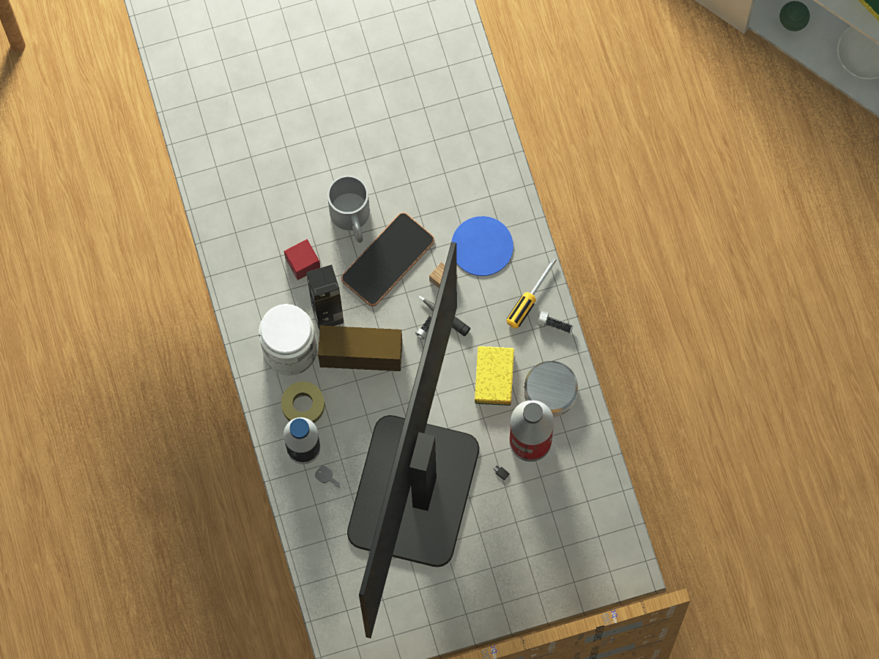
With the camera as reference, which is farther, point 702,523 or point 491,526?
point 702,523

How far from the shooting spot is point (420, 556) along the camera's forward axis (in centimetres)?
477.8

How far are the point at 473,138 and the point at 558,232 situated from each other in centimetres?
71.3

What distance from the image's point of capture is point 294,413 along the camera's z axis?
190.34 inches

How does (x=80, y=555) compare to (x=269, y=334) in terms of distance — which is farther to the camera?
(x=80, y=555)

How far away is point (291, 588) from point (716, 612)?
76.0 centimetres

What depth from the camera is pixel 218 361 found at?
18.365ft

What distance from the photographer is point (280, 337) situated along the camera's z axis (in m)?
4.758

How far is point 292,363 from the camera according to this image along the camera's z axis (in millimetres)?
4800

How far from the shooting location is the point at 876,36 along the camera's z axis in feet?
17.822

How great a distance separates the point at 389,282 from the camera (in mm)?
4905

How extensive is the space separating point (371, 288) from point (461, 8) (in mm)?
506

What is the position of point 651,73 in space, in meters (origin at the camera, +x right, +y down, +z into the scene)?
(0.398, -0.480, 5.747)

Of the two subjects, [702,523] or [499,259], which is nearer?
[499,259]

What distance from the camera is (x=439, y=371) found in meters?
4.711

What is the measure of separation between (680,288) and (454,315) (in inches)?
38.95

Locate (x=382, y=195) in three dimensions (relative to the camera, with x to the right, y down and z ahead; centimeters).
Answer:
(-9.2, -21.7, 495.4)
